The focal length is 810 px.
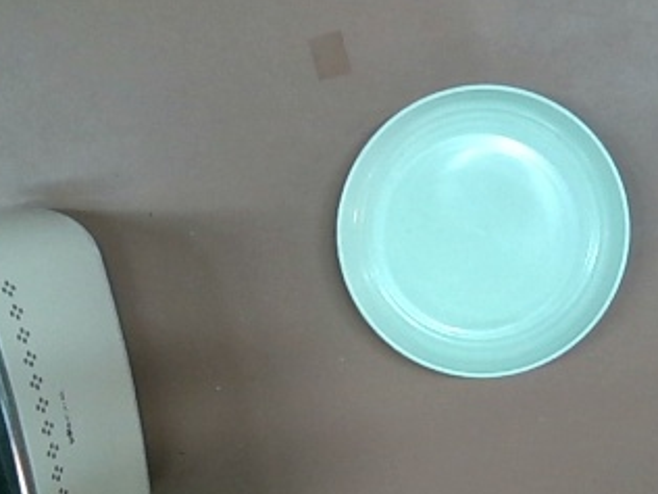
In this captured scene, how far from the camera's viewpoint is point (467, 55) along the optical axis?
556 mm

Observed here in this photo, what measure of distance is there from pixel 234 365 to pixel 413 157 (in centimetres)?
19.9

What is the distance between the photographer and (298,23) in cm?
56.7

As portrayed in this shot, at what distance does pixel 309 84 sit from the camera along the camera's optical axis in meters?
0.570

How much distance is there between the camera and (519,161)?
0.550 meters

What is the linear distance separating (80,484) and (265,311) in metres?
0.173

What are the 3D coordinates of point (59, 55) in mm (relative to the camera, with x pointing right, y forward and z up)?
(-186, 588, 133)

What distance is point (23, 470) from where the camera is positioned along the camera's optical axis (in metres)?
0.432

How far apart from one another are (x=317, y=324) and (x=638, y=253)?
23.4 cm

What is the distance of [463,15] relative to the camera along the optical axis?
1.819 ft

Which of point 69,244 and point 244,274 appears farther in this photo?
point 244,274

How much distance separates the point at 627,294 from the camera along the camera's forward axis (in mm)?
558

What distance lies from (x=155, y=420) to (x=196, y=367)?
0.168ft

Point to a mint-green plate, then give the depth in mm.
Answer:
[482,230], 558 mm

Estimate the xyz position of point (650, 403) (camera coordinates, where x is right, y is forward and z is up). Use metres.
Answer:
(0.234, 0.563, -0.114)

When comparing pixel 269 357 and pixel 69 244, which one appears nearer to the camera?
pixel 69 244

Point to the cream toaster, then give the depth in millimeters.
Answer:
(48, 382), 467 millimeters

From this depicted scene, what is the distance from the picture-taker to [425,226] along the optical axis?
1.841 ft
